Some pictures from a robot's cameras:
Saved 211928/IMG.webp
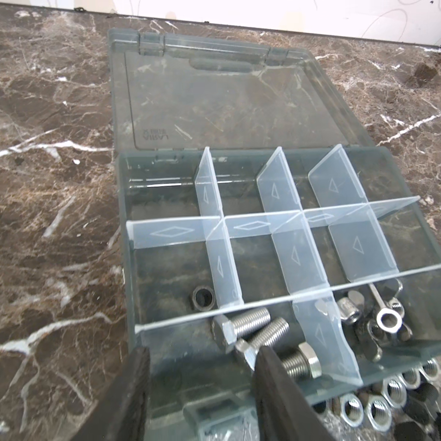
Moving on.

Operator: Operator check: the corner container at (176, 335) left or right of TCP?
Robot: Left.
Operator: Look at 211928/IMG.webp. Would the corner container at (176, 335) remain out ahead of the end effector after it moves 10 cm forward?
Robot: No.
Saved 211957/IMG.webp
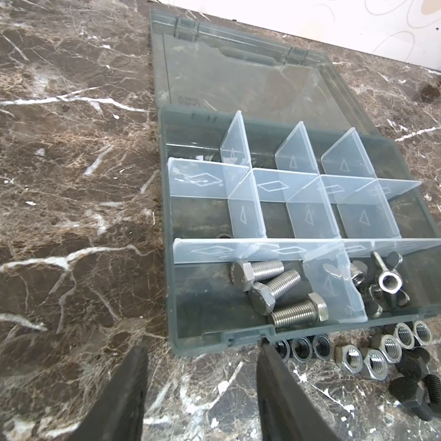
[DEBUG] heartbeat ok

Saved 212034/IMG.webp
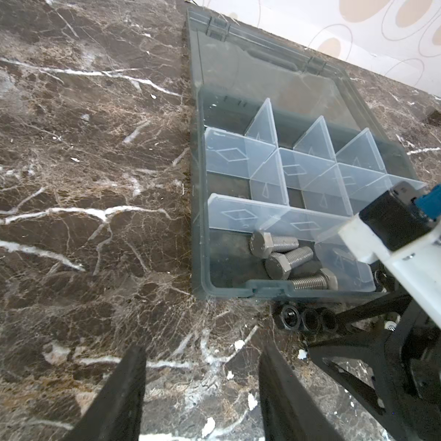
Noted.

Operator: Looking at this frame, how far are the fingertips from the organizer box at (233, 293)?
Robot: 8.7 cm.
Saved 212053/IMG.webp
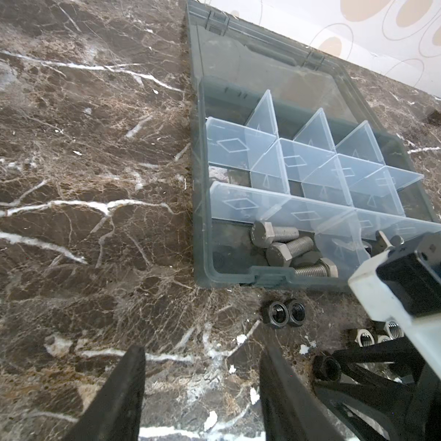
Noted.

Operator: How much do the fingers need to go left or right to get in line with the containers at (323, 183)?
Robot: Right by 13.8 cm.
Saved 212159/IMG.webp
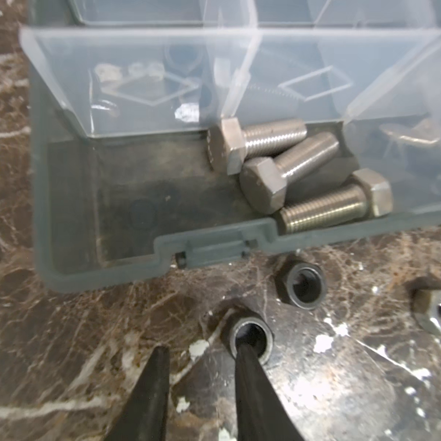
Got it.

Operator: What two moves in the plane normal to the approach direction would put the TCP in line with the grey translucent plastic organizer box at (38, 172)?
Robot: Left by 5.0 cm, up by 6.5 cm.
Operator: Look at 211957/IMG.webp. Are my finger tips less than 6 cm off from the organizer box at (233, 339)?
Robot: No.
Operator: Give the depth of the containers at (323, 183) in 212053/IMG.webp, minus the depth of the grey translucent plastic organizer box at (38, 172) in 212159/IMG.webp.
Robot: 19.9 cm.
